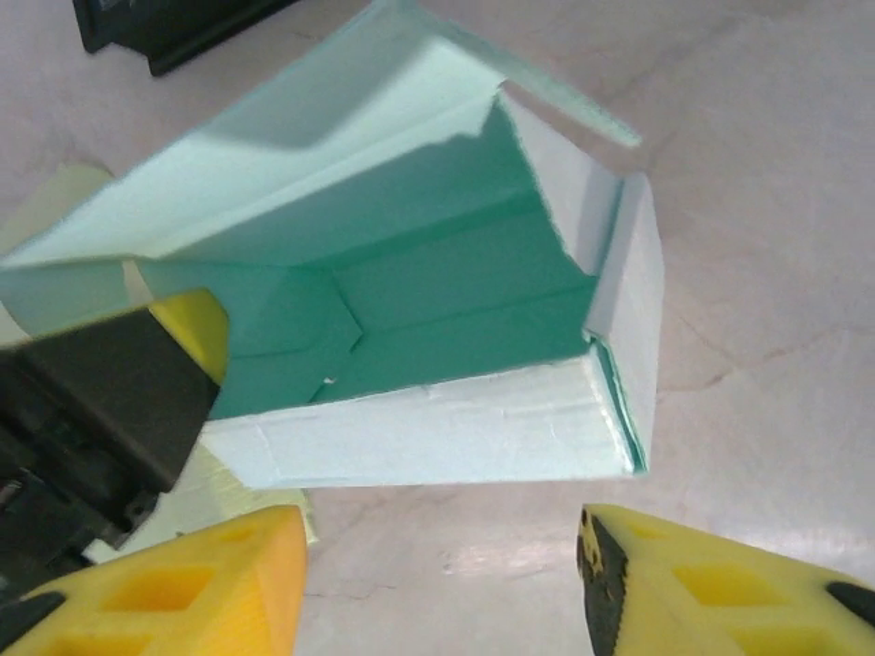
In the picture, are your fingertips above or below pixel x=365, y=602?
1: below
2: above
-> 2
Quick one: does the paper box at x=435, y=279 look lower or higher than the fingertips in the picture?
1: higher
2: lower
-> 1
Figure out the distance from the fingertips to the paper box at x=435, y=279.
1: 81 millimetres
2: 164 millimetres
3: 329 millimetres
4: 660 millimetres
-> 2
